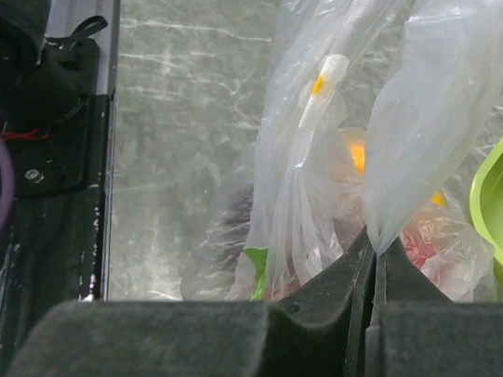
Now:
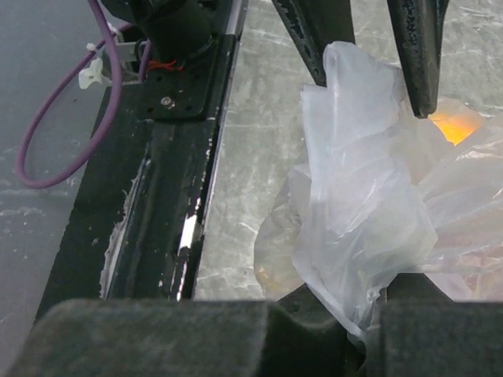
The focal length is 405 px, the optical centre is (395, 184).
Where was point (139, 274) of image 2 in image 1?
out of view
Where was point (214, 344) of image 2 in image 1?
on the gripper
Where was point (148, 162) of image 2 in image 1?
[16, 246]
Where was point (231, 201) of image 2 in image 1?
[134, 270]
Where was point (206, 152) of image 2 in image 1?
[94, 223]
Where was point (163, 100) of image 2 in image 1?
[28, 174]
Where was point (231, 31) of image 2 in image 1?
[103, 91]
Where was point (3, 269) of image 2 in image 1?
out of view
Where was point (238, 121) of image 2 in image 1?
[127, 184]
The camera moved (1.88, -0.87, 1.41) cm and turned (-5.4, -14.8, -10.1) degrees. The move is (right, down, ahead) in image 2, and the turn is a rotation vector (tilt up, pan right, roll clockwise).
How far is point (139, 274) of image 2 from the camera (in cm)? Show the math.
In image 1: out of view, so can't triangulate
Depth by eye ≈ 34.1 cm
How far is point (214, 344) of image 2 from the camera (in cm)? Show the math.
In image 1: it moves with the camera, so can't triangulate
Depth by eye ≈ 3.1 cm
